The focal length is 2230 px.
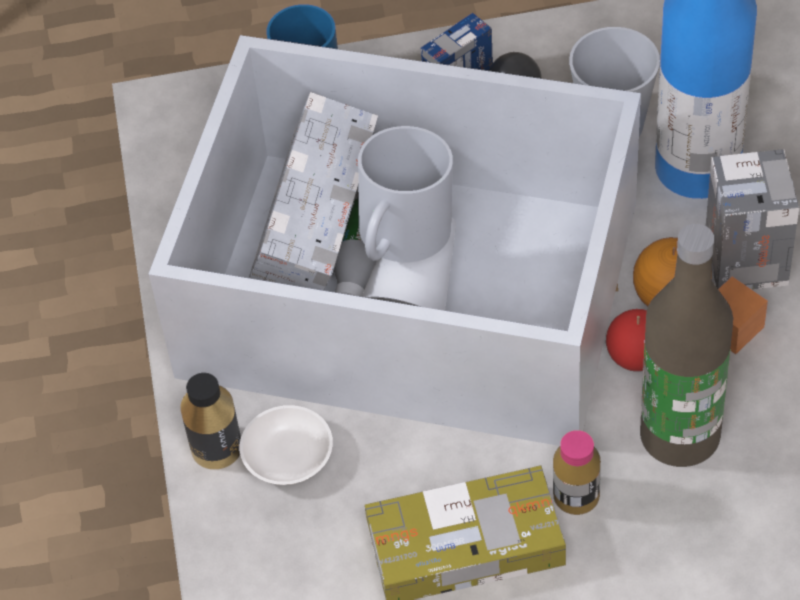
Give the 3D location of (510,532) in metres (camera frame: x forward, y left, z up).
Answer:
(2.005, -0.099, -0.209)

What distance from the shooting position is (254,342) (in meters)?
2.085

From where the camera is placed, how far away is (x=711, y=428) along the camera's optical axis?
2042mm

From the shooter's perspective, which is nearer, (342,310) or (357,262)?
(342,310)

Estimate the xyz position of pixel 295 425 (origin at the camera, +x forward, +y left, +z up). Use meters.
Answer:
(2.123, 0.099, -0.119)

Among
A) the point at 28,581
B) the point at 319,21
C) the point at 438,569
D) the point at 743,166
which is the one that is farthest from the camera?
the point at 28,581

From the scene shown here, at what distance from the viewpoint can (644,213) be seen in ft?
7.410

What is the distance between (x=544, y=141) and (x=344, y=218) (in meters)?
0.221

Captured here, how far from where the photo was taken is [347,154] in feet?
7.114

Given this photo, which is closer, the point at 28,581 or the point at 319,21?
the point at 319,21

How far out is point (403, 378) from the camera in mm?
2073

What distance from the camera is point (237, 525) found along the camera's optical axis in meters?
2.071

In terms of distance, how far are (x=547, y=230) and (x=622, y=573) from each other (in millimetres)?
396

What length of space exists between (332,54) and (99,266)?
981 millimetres

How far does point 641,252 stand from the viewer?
2.166m

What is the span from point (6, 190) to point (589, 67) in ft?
3.786

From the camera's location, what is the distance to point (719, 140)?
7.201ft

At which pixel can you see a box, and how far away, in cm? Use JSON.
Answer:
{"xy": [752, 218], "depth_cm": 210.2}
